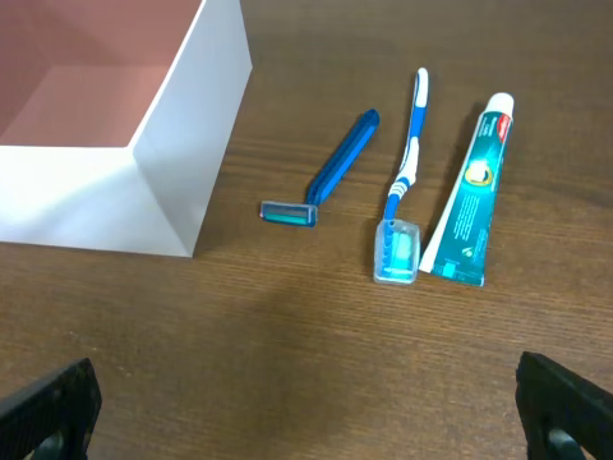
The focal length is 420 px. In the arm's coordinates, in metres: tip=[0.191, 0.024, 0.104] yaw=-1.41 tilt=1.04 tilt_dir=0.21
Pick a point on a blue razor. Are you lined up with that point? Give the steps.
Blue razor: pixel (281, 212)
Spot straight below the gripper: (314, 448)
Error right in the image ≈ -0.019 m
Error up in the image ≈ 0.132 m
Image right, in the arm's axes = (cos(yaw), sin(yaw)) = (cos(-1.41), sin(-1.41)) = (0.160, -0.987)
Image up, in the arm's axes = (-sin(yaw), cos(yaw)) = (0.987, 0.160)
Move = error right × image right + error up × image up = -0.019 × (0.160, -0.987) + 0.132 × (0.987, 0.160) = (0.127, 0.040) m
New position = tip + move = (0.191, 0.024) + (0.127, 0.040) = (0.318, 0.064) m
Distance to move = √(0.127² + 0.040²) = 0.133 m
Lined up (within 0.02 m)? 0.133 ≥ 0.02, so no
